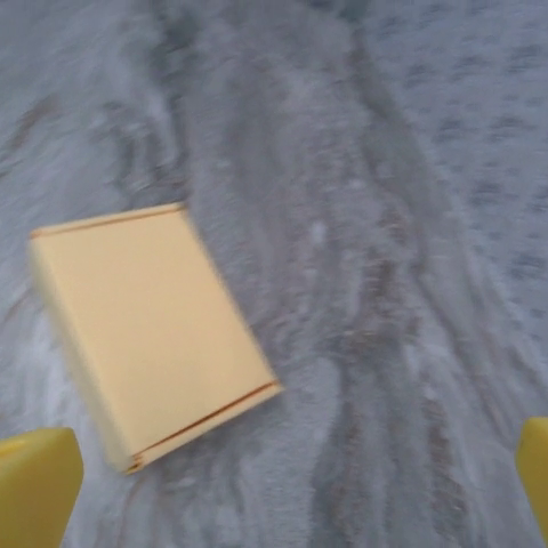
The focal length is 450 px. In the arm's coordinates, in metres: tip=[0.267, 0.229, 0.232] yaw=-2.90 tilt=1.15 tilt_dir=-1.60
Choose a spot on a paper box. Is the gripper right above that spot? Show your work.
Paper box: at (150, 325)
Where the gripper would land: (96, 541)
Error right in the image ~ -0.004 m
Error up in the image ~ 0.108 m
Image right, in the arm's axes = (cos(yaw), sin(yaw)) = (cos(-2.90), sin(-2.90)) = (-0.971, -0.239)
Image up, in the arm's axes = (-sin(yaw), cos(yaw)) = (0.239, -0.971)
Move = error right * image right + error up * image up = -0.004 * (-0.971, -0.239) + 0.108 * (0.239, -0.971) = (0.030, -0.104) m
Goal = tip + move = (0.267, 0.229) + (0.030, -0.104) = (0.297, 0.125) m
Length of the move = sqrt(0.030**2 + (-0.104)**2) = 0.108 m
Lined up (within 0.02 m)? 0.108 >= 0.02, so no
